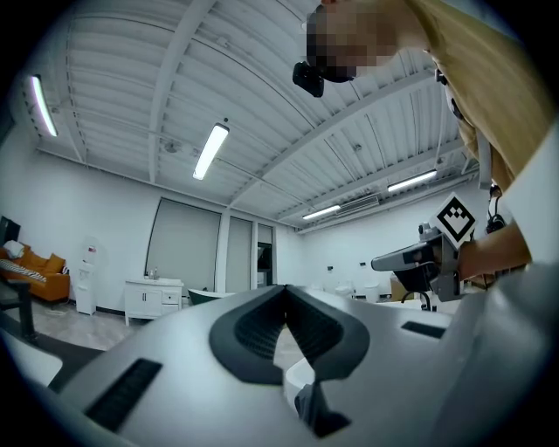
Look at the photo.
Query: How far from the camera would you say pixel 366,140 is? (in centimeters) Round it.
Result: 173cm
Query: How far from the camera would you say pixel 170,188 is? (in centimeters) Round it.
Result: 231cm
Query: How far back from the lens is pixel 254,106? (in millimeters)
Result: 1280mm
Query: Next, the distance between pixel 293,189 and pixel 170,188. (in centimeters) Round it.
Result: 277cm
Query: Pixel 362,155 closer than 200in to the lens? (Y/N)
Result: Y
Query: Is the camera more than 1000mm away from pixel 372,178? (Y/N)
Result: Y
